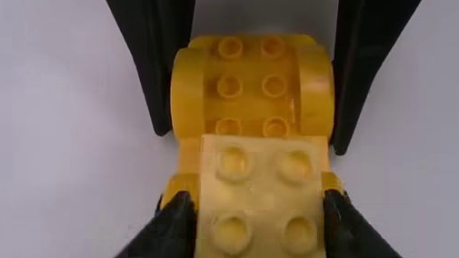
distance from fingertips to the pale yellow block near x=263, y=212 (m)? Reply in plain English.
Measured at the fingertips, my distance to the pale yellow block near x=263, y=212 is 0.008 m.
